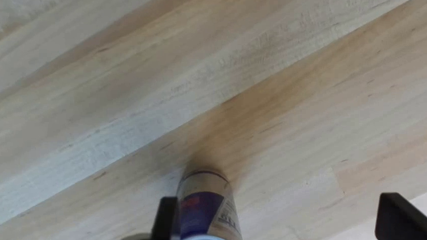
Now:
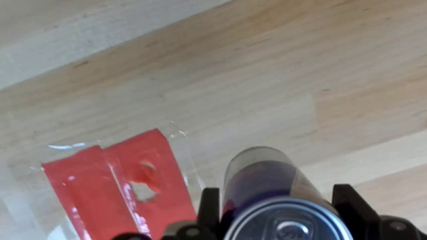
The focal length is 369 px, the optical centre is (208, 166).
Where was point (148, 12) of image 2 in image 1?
[159, 118]
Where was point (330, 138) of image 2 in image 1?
[356, 204]
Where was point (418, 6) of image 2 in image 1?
[421, 70]
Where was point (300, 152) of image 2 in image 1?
[328, 221]
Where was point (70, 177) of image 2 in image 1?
out of view
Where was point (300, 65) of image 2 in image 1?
[315, 141]
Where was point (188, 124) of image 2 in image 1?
hidden
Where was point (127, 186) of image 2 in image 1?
out of view
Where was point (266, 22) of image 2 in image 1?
[276, 108]
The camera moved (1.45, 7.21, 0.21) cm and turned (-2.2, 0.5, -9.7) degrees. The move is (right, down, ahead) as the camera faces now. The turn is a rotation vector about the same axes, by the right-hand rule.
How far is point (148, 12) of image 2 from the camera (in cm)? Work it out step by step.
Same point in image 1: (159, 118)
Lens distortion: small
Without the rotation = (159, 118) rotated by (2.2, -0.5, 9.7) degrees = (165, 96)
Shift in y = 96 - 12 = 84 px
Pixels from centre = 96 - 166 = -70 px
Depth = (focal length * move down - pixels from centre * move ahead) / shift = (369 * 7.21 - (-70) * 0.21) / 84 = (2660.49 - (-14.7)) / 84 = 2675.19 / 84 = 31.8 cm
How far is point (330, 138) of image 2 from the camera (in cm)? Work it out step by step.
Same point in image 1: (356, 204)
Lens distortion: small
Without the rotation = (356, 204) rotated by (2.2, -0.5, 9.7) degrees = (344, 214)
Shift in y = 214 - 138 = 76 px
Pixels from centre = 214 - 166 = 48 px
Depth = (focal length * move down - pixels from centre * move ahead) / shift = (369 * 7.21 - 48 * 0.21) / 76 = (2660.49 - 10.08) / 76 = 2650.41 / 76 = 34.9 cm
